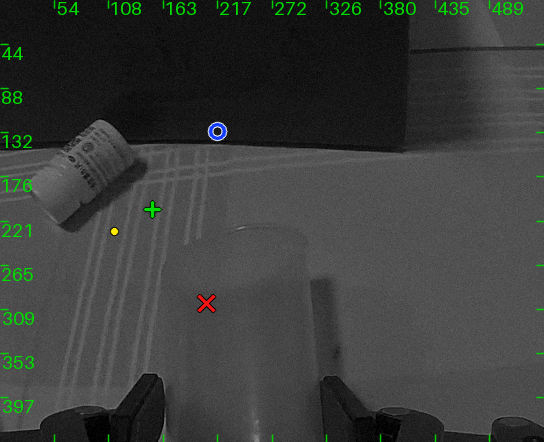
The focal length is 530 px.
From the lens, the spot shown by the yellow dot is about 22.7 cm away.
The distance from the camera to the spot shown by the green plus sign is 23.0 cm.
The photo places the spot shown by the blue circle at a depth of 23.8 cm.
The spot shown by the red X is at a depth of 13.5 cm.
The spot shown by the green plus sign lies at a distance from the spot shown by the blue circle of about 4.6 cm.
